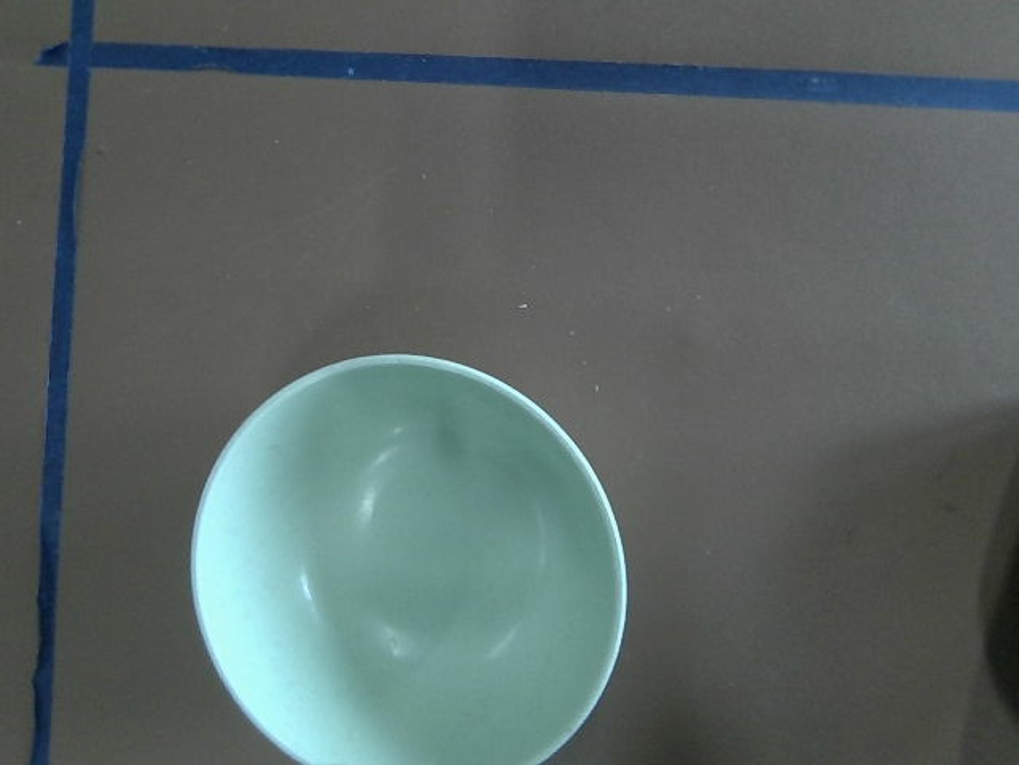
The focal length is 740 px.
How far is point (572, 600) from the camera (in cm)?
24.5
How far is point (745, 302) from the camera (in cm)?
25.4
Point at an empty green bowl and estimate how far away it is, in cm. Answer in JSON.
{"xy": [408, 560], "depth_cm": 26.7}
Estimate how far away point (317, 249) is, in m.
0.275
